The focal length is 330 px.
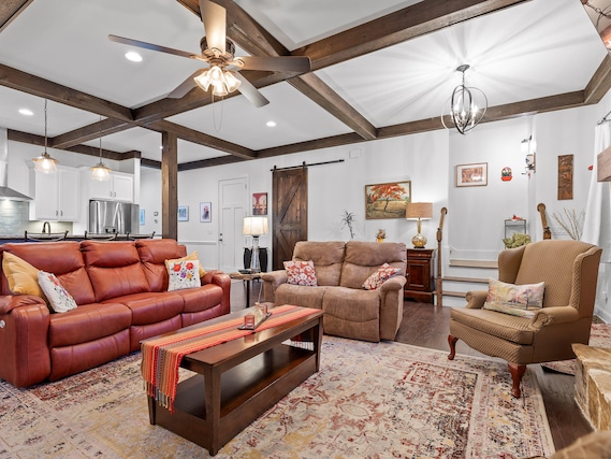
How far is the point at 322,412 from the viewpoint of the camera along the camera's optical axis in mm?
2033

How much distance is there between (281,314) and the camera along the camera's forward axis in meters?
2.60

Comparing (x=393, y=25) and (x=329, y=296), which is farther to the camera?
(x=329, y=296)

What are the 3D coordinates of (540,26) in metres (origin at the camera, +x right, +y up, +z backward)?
(2.07, 1.79, -3.00)

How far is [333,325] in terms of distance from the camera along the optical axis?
11.4 feet

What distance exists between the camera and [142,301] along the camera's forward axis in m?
3.01

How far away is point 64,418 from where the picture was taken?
1.92m

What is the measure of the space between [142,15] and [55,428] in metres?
3.04

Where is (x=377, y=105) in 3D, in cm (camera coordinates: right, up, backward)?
(105, 182, -493)

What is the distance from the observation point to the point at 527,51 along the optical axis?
342 cm

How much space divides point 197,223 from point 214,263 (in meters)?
1.18

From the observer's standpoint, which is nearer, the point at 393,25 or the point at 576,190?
the point at 393,25

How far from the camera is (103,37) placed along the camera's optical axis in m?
3.07

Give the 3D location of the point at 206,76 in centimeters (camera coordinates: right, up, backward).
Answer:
(-74, 114, -248)

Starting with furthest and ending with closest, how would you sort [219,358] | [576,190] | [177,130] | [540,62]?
[177,130]
[576,190]
[540,62]
[219,358]

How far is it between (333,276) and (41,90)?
4105mm

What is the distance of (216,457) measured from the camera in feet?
5.32

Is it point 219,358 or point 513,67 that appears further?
point 513,67

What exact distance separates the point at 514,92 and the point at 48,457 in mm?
5801

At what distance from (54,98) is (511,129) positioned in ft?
22.5

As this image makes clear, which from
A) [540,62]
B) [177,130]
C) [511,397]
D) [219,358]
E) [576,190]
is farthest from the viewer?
[177,130]

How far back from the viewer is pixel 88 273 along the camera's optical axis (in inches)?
125

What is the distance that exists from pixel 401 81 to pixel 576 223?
9.84ft
